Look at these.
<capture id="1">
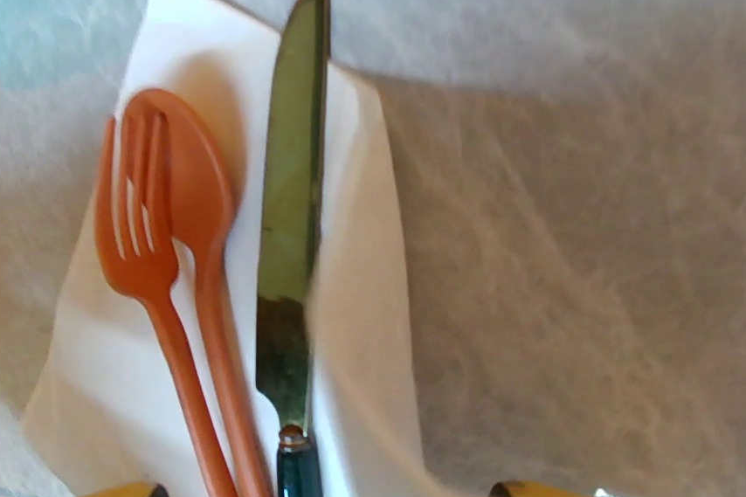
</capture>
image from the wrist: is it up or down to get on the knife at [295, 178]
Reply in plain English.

Move up in the image.

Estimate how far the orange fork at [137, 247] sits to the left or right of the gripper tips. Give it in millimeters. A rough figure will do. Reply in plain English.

It comes to 50 millimeters left.

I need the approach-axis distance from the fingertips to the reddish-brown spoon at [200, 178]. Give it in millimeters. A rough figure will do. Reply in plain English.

Roughly 76 millimeters.

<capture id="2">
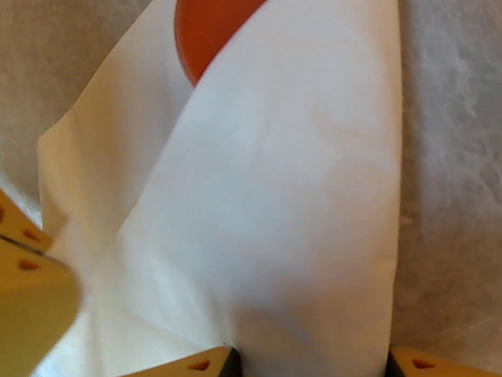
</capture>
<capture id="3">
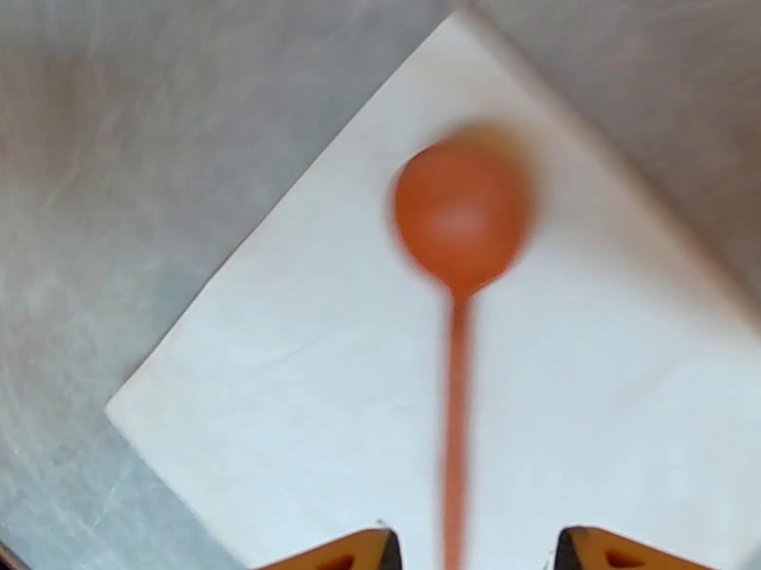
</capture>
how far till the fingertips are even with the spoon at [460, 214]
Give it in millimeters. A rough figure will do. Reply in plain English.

101 millimeters.

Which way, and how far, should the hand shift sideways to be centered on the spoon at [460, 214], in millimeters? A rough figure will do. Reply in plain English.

It's 3 millimeters left.

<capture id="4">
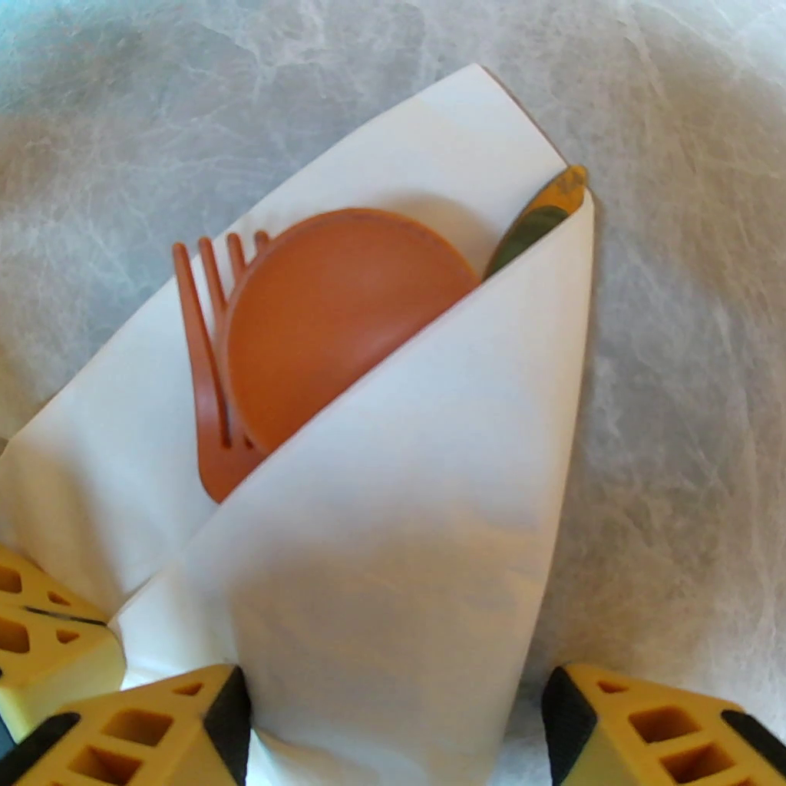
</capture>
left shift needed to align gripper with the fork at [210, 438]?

yes

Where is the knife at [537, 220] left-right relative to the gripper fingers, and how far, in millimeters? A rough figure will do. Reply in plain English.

For the knife at [537, 220]: 23 millimeters right.

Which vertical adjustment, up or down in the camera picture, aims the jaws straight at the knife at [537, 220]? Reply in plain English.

Shift up, then it points at the knife at [537, 220].

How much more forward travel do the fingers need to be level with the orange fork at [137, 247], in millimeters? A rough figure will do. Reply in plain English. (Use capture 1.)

About 73 millimeters.

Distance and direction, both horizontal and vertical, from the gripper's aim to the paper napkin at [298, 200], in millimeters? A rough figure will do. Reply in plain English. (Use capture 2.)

Move 3 millimeters left and 47 millimeters up to align with the paper napkin at [298, 200].

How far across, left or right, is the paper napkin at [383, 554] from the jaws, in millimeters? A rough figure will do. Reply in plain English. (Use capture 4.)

Estimate: 3 millimeters left.

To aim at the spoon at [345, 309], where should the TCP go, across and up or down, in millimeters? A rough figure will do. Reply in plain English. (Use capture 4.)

Jog 9 millimeters left and 65 millimeters up.

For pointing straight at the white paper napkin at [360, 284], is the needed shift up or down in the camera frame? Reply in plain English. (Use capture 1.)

I'd say up.

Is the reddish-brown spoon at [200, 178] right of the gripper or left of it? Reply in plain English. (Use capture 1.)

left

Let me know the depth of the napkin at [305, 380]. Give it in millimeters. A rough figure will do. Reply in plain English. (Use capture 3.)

Its depth is about 208 millimeters.

